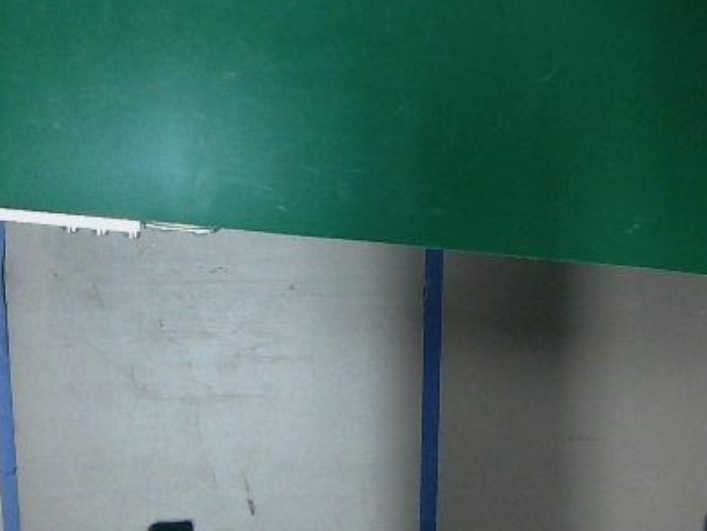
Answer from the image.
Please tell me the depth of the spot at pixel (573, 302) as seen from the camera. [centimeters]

46.5 cm from the camera.

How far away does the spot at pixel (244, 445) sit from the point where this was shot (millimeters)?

It's 482 mm away.

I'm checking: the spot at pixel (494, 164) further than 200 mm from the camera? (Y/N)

Y

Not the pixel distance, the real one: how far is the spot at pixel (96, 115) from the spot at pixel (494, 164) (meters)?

That's roughly 0.184 m.

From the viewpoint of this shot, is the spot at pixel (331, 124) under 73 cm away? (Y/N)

Y

